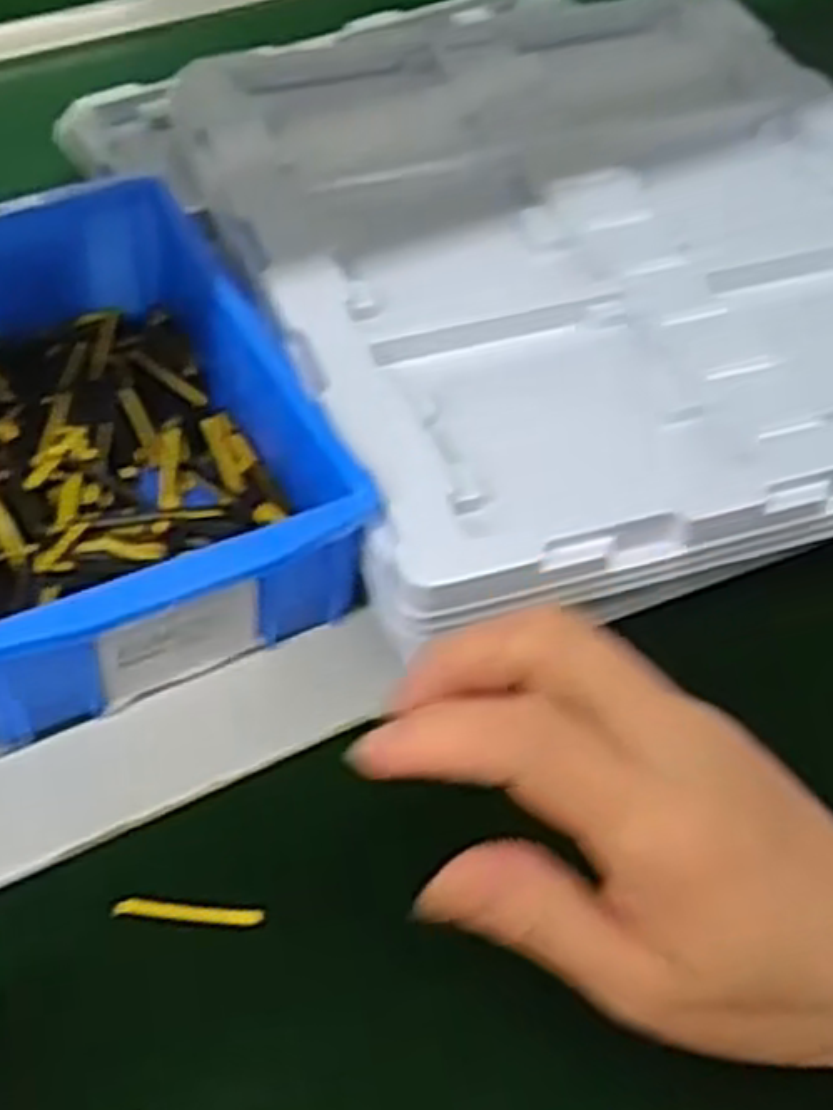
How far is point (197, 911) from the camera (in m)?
0.33
